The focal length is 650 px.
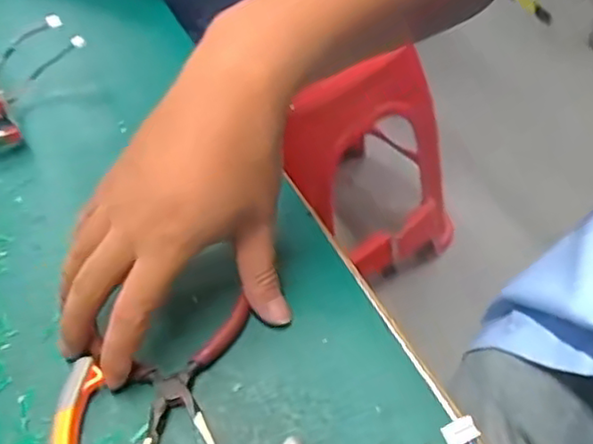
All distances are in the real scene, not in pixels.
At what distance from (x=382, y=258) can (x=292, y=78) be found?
83.1 centimetres

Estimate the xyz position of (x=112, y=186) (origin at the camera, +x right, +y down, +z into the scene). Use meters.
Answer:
(-0.099, -0.018, 0.363)

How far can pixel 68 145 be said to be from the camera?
1.736ft

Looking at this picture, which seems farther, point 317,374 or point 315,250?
point 315,250

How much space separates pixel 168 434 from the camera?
34.1cm

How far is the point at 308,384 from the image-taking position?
0.351 m

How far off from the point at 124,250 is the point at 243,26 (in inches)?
5.13

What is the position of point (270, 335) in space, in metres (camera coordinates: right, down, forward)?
(-0.015, 0.067, 0.377)

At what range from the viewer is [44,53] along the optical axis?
53.8 centimetres

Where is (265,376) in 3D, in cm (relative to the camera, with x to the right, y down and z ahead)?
(-1.7, 8.7, 35.9)

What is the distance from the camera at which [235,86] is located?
0.327 meters

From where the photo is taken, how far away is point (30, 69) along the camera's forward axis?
1.772 ft

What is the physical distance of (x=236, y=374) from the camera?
363 millimetres

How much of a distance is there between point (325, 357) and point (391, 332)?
40 millimetres

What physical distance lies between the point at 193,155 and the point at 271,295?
9.4 cm

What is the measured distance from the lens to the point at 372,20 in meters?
0.372

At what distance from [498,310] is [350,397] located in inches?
8.59

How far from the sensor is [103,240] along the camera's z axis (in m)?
0.351

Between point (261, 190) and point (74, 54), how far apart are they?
282mm
